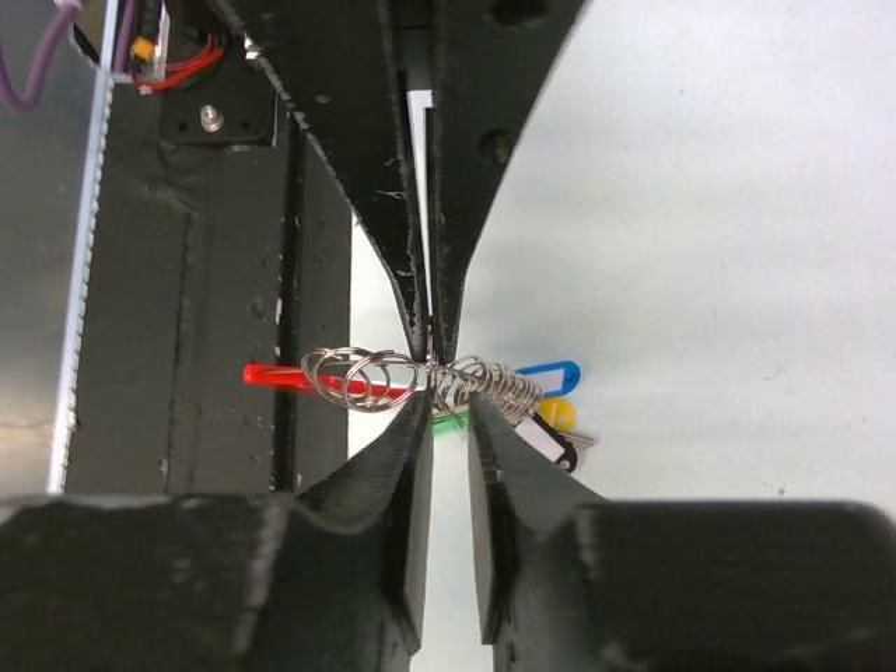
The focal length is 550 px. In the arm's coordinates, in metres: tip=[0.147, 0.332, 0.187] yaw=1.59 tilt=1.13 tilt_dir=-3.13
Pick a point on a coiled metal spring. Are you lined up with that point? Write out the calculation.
Coiled metal spring: pixel (452, 381)
Spot straight below the gripper: (450, 411)
Offset right in the image: about 0.001 m
Offset up in the image: about 0.009 m
Image right, in the arm's axes = (cos(yaw), sin(yaw)) = (cos(1.59), sin(1.59)) = (-0.019, 1.000)
Image up, in the arm's axes = (-sin(yaw), cos(yaw)) = (-1.000, -0.019)
Move = offset right * image right + offset up * image up = 0.001 * (-0.019, 1.000) + 0.009 * (-1.000, -0.019) = (-0.009, 0.001) m
Target = tip + move = (0.147, 0.332) + (-0.009, 0.001) = (0.138, 0.333) m
Distance to move = sqrt((-0.009)^2 + 0.001^2) = 0.009 m
Lined up (within 0.02 m)? 0.009 < 0.02, so yes
